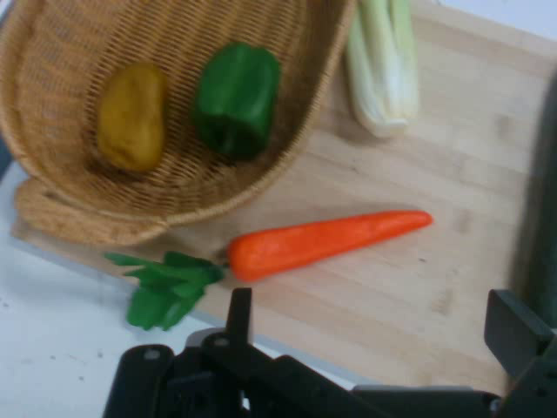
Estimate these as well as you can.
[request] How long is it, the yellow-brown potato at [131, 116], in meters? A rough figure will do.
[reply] 0.09m, roughly.
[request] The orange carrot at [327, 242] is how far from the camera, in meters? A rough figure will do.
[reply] Looks like 0.43m.
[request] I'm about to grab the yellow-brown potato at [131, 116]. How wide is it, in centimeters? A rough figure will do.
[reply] I'd estimate 5cm.
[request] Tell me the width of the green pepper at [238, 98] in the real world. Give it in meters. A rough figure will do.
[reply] Something like 0.06m.
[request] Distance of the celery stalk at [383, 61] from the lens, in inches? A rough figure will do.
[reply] It's 18in away.
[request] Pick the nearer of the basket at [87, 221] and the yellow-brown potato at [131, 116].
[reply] The basket is nearer.
